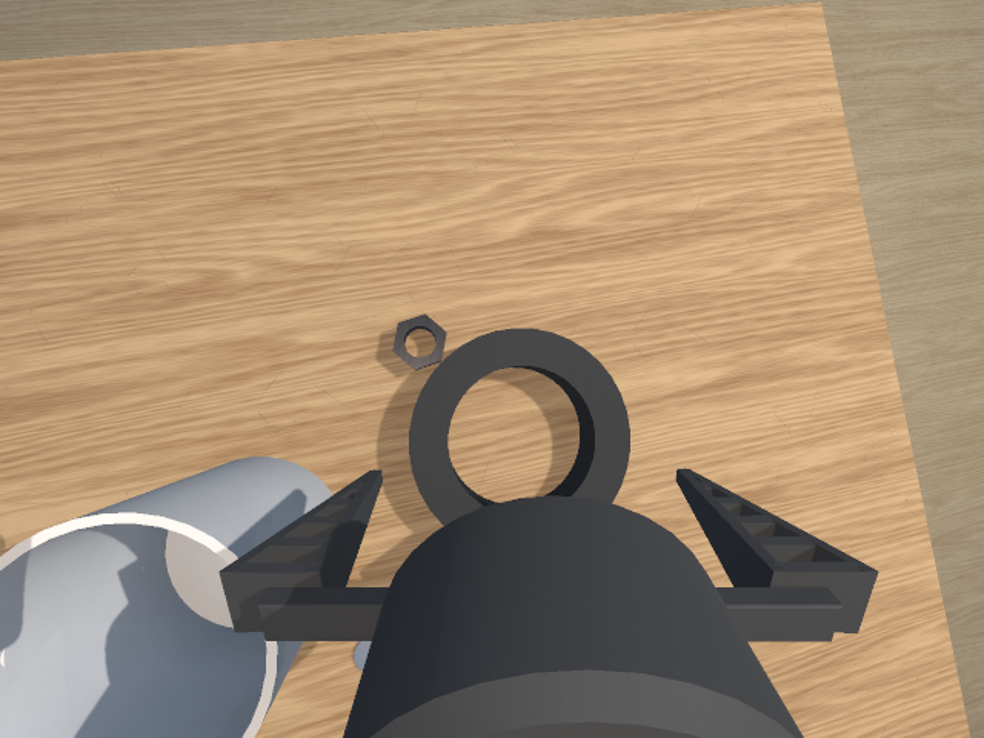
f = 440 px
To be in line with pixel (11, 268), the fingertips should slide 25 cm left.
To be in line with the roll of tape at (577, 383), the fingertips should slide 3 cm right.
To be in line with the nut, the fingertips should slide 5 cm left.
